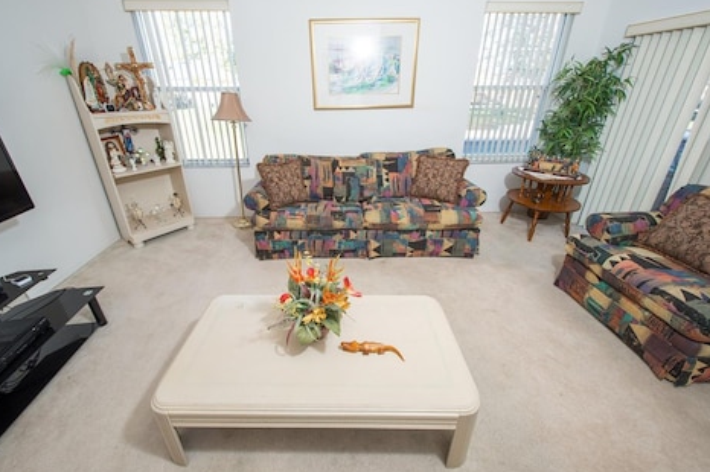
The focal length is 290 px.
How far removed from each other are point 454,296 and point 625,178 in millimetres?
2121

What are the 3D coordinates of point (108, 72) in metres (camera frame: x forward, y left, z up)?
(2.34, 2.17, 1.46)

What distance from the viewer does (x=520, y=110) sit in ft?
10.1

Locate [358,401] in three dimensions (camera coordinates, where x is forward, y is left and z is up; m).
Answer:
(1.12, -0.01, -0.57)

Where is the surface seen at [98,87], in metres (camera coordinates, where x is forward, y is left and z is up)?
(2.29, 2.21, 1.29)

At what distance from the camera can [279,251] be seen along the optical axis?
2609 mm

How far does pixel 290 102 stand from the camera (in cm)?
289

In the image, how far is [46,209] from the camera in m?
2.11

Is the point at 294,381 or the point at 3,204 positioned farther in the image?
the point at 3,204

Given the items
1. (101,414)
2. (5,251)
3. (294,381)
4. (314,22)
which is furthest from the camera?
(314,22)

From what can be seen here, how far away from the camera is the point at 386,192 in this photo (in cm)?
290

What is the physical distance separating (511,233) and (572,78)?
1.61m

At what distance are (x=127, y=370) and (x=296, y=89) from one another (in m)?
2.62

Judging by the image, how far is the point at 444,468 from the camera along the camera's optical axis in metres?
1.31

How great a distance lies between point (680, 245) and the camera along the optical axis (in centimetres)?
194

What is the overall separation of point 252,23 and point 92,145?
1.82m

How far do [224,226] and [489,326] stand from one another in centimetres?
269

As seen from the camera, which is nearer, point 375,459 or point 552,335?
point 375,459

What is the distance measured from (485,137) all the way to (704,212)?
5.86 ft

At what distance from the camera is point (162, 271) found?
7.99ft

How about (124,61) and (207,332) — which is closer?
(207,332)

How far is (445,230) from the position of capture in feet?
8.54

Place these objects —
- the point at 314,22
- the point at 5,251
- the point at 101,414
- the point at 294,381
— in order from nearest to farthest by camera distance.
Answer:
the point at 294,381, the point at 101,414, the point at 5,251, the point at 314,22
